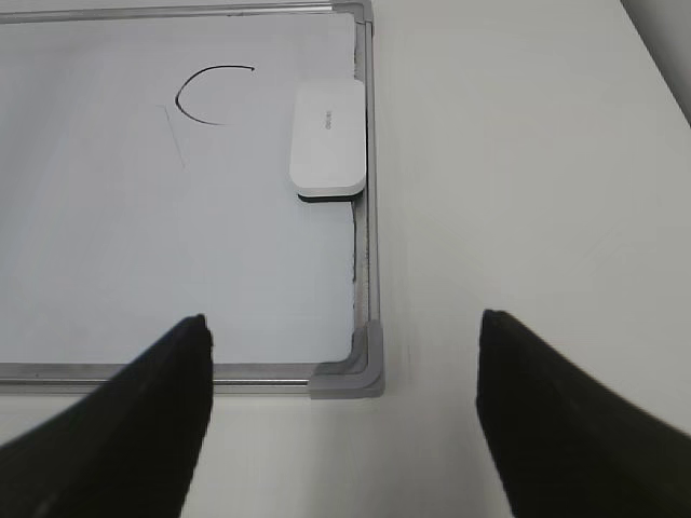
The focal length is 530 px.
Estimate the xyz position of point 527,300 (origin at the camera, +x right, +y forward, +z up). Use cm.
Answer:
(12.4, 36.8, -4.2)

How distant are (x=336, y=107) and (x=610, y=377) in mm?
295

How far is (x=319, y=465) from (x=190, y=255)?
0.587 feet

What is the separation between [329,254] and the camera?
38.8 cm

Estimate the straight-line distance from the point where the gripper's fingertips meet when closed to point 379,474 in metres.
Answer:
0.214

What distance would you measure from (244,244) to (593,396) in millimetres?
336

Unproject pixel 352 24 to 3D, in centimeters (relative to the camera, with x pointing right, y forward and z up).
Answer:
(0.5, 57.3, 23.2)

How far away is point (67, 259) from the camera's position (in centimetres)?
39.8

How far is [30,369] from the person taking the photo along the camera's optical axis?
1.129 ft

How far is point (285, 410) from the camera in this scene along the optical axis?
0.330 meters

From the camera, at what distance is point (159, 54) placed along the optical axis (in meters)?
0.551

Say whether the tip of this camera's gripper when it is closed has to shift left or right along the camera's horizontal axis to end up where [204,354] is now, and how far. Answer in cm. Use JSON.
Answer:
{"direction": "left", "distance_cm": 2.9}

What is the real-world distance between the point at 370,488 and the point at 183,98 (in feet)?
1.256

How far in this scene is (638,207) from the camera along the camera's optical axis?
0.413m

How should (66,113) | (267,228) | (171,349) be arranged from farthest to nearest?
(66,113) → (267,228) → (171,349)

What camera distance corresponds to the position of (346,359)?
1.098 ft

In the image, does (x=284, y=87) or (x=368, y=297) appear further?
(x=284, y=87)

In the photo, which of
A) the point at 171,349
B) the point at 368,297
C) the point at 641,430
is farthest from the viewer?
the point at 368,297

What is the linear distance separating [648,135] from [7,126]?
1.883 feet

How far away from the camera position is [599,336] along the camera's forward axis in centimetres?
35.0

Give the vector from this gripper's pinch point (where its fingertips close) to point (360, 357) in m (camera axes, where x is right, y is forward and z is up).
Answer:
(0.009, 0.214, -0.049)

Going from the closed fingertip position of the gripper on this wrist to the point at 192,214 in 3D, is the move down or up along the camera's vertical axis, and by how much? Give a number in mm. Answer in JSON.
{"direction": "up", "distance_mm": 45}

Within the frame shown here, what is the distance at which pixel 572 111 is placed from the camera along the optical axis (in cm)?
48.3

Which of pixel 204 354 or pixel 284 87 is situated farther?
pixel 284 87

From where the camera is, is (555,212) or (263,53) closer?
(555,212)

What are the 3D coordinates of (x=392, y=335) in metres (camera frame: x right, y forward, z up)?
(0.030, 0.357, -0.065)

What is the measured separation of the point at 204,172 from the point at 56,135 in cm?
15.1
